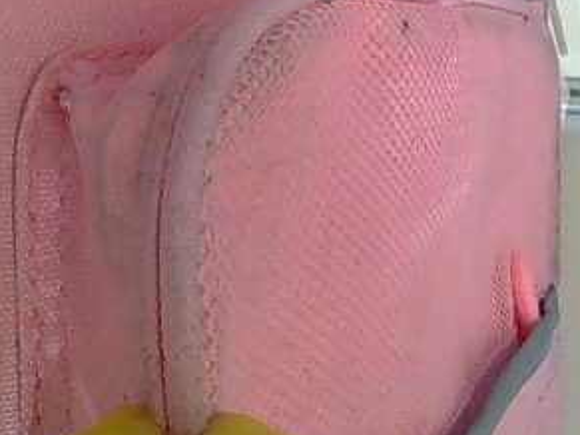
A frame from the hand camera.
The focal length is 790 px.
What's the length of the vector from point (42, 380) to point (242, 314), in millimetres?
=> 34 mm
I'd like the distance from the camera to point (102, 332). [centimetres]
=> 10.7 cm
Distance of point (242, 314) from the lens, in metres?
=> 0.105 m
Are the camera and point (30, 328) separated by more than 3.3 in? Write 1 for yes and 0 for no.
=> 1
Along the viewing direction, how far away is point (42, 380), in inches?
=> 4.5 in
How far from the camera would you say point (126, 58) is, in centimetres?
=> 12.4 cm
